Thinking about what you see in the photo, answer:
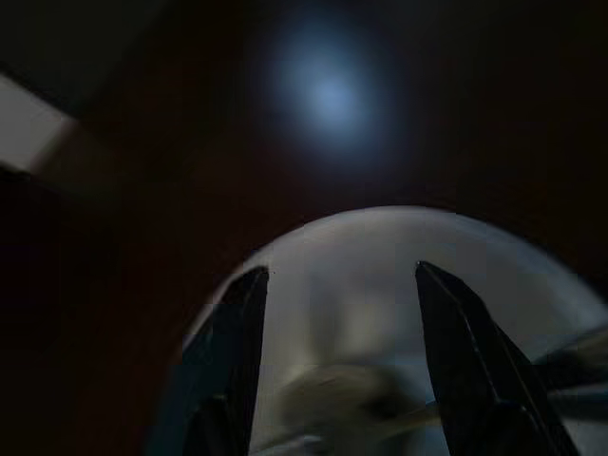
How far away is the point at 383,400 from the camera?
127 millimetres

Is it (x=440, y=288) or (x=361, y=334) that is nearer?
(x=440, y=288)

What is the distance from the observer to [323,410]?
13.3 cm

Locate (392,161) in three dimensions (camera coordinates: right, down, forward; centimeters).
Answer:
(4.5, -3.1, 19.6)

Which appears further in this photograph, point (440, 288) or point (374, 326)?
point (374, 326)

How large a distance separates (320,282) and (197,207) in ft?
0.432

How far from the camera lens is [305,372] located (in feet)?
0.485

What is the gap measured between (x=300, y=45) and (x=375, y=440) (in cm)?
25.8

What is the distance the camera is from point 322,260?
0.163m

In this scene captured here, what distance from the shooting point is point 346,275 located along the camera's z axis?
0.157 m

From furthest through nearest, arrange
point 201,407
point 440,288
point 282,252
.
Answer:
1. point 282,252
2. point 440,288
3. point 201,407

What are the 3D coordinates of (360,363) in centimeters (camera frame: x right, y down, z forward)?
(2.0, 5.2, 14.0)

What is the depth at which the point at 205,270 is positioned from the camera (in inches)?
8.95

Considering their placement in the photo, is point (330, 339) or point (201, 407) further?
point (330, 339)

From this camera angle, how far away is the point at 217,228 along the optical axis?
0.239 meters

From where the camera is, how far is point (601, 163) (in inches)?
5.74

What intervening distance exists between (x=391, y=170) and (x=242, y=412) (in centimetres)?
14.6

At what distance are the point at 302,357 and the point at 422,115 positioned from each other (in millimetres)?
135

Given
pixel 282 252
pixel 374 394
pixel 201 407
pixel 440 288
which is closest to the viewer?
pixel 201 407

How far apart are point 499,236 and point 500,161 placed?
0.168 ft

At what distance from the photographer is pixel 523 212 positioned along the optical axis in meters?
0.150

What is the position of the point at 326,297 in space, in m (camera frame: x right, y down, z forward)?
(0.009, 0.031, 0.157)
